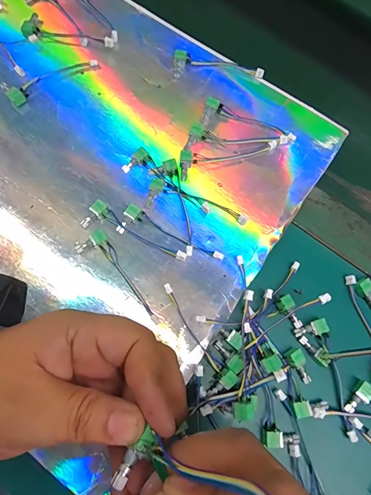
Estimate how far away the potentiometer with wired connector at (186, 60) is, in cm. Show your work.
Endpoints: (173, 57), (263, 78)
Physical span ≈ 9.5 cm
Apparent span = √((263 - 173)² + (78 - 57)²) = 92 px
Focal length ≈ 330 px
Distance = focal length · physical span / apparent span = 330 · 9.5 / 92 = 34.1 cm
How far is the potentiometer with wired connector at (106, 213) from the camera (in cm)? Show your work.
Endpoints: (89, 209), (185, 259)
Physical span ≈ 9.2 cm
Apparent span = √((185 - 89)² + (259 - 209)²) = 108 px
Distance = focal length · physical span / apparent span = 330 · 9.2 / 108 = 28.1 cm
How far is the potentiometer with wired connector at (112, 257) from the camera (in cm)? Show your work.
Endpoints: (77, 245), (159, 319)
Physical span ≈ 9.1 cm
Apparent span = √((159 - 77)² + (319 - 245)²) = 110 px
Distance = focal length · physical span / apparent span = 330 · 9.1 / 110 = 27.3 cm
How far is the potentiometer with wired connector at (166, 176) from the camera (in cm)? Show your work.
Endpoints: (122, 167), (222, 207)
Physical span ≈ 9.8 cm
Apparent span = √((222 - 122)² + (207 - 167)²) = 108 px
Distance = focal length · physical span / apparent span = 330 · 9.8 / 108 = 29.9 cm
